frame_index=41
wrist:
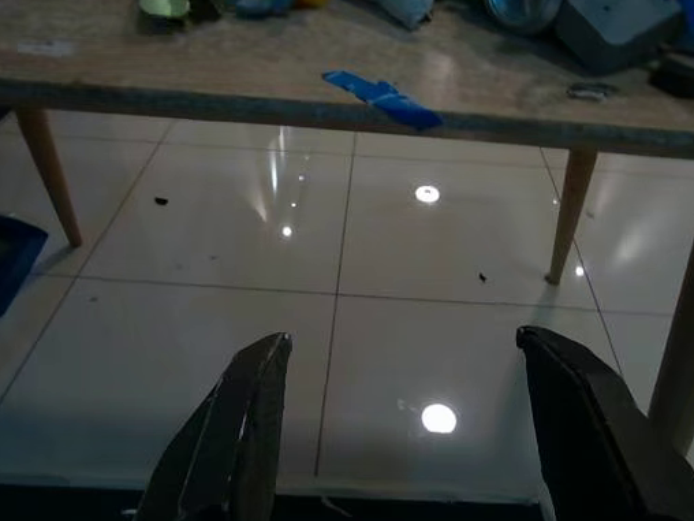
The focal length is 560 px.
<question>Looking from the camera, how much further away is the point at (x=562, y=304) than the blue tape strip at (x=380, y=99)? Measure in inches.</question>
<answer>36.3</answer>
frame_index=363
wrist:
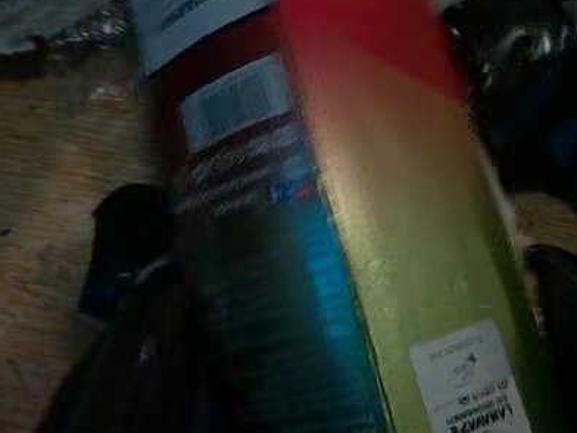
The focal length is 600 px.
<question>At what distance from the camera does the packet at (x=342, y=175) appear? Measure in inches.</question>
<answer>3.1</answer>
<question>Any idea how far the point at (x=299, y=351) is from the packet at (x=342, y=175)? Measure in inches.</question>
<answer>0.9</answer>
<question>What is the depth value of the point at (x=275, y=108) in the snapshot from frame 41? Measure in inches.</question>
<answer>11.2</answer>
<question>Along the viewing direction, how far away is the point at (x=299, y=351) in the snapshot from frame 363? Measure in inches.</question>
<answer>3.1</answer>
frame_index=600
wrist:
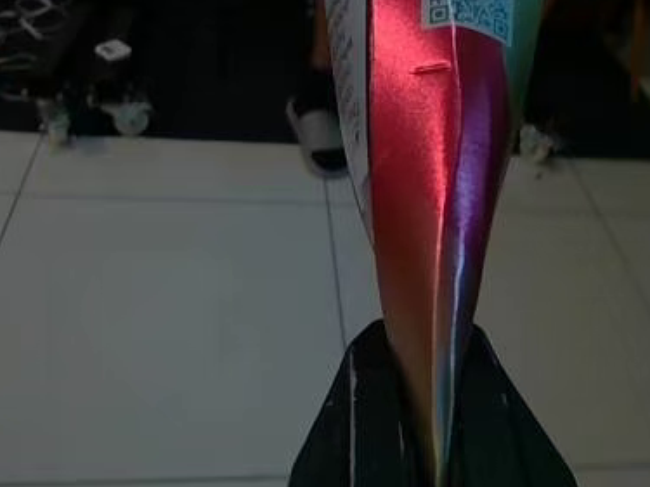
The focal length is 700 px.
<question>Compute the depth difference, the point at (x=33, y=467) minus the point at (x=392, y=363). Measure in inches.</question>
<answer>34.5</answer>
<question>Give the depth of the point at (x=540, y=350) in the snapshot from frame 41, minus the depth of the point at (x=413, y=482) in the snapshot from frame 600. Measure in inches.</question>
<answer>1.2</answer>
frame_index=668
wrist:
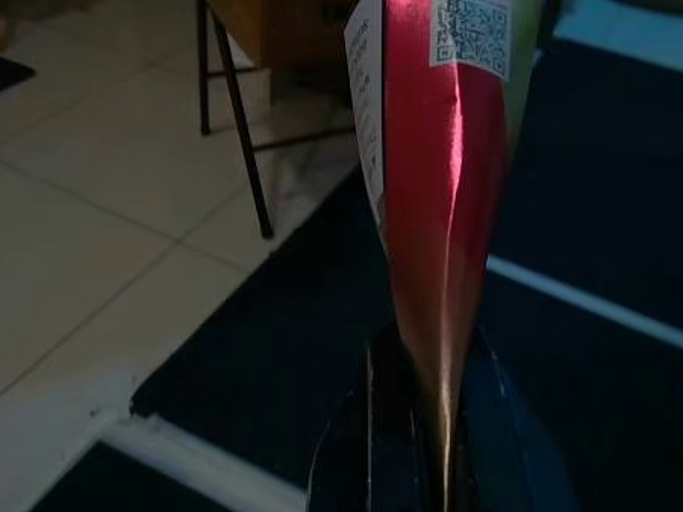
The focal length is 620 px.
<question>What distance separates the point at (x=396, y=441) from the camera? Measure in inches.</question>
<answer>2.9</answer>
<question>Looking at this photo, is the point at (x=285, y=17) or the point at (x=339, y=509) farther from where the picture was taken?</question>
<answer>point at (x=285, y=17)</answer>
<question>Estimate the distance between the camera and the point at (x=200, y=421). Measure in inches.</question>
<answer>36.3</answer>
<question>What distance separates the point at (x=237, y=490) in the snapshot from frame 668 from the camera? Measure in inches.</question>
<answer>33.8</answer>
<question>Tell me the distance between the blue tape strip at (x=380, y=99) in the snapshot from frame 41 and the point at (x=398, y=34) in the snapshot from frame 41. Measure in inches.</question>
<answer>3.5</answer>
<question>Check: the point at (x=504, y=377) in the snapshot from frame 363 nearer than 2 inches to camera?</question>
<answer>Nope</answer>
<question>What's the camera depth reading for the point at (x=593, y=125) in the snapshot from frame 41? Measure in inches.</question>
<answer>10.6</answer>
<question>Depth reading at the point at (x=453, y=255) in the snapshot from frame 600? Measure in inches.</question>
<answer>3.2</answer>
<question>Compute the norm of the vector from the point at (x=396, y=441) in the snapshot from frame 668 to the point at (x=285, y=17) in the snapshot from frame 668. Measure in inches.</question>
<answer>36.6</answer>
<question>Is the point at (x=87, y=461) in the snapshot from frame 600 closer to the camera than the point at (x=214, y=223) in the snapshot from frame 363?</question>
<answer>Nope</answer>
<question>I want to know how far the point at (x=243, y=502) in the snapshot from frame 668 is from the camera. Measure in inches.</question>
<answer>33.2</answer>
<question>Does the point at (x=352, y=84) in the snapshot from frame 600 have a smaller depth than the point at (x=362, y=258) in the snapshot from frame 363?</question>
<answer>Nope</answer>
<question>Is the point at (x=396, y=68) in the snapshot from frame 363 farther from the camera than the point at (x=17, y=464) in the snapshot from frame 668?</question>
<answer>Nope</answer>
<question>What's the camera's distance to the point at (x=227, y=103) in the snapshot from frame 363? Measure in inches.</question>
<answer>3.4</answer>
